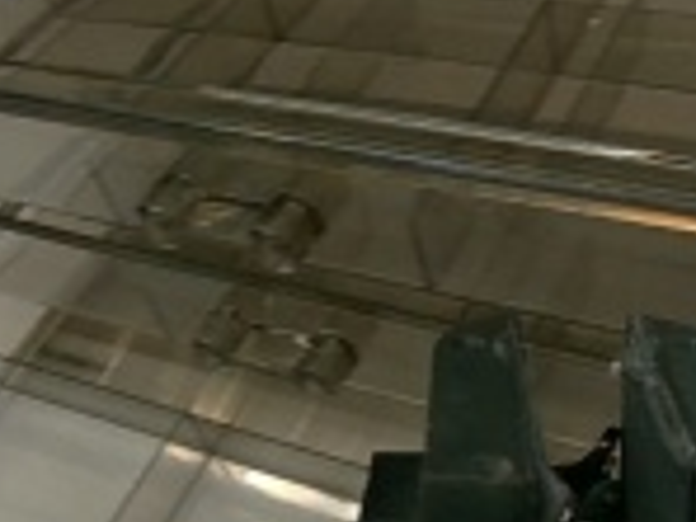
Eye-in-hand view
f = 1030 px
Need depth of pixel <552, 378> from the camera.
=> approx. 176 mm
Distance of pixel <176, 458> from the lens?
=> approx. 266 mm
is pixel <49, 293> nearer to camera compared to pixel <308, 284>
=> no
